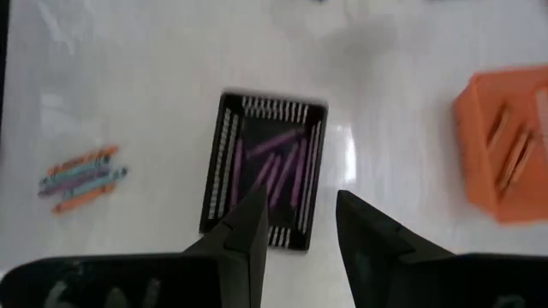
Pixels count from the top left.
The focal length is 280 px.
Input: As seen in the picture, which way should the gripper move horizontally to make room between itself and the black basket seen at (258, 116)?
A: left B: right
Output: B: right
Input: Assuming the fingertips can cover 0.3 m in a straight line, is the purple crayon seen at (295, 145) too far for them to reach?
A: Yes B: No
Output: B: No
